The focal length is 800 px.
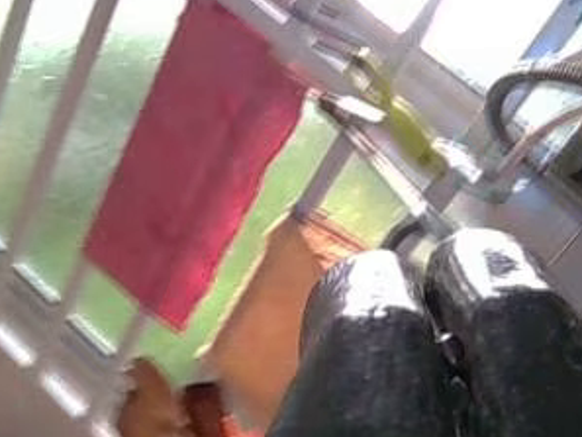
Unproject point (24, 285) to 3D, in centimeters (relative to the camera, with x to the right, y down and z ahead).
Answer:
(-36.0, 9.2, 109.8)

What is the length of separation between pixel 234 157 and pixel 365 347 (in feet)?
2.48

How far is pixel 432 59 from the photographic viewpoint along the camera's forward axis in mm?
763

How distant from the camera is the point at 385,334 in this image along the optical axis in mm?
69

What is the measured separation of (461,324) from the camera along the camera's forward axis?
0.243ft

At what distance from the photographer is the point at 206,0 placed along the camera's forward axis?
2.633 ft

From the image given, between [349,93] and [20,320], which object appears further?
[20,320]

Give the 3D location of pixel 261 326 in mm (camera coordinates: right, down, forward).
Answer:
(-30, 109, 799)

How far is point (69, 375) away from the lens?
1070 millimetres

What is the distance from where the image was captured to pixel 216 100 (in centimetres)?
82.0

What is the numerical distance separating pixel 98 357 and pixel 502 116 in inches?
25.72

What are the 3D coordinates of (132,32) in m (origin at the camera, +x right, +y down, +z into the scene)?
(-0.180, -0.211, 0.950)

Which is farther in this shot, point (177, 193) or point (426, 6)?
point (177, 193)

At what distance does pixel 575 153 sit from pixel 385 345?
0.60m

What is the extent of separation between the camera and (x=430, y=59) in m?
0.76

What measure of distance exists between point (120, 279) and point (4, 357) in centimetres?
31.1

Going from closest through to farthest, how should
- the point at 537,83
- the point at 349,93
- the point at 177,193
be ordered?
the point at 537,83 → the point at 349,93 → the point at 177,193

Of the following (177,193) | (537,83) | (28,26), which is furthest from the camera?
(28,26)

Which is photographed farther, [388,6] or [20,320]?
[20,320]

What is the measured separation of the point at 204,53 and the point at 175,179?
0.436 ft

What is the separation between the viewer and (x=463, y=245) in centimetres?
8.7

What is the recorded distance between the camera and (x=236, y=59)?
803 mm

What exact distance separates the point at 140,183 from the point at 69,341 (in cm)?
30.4
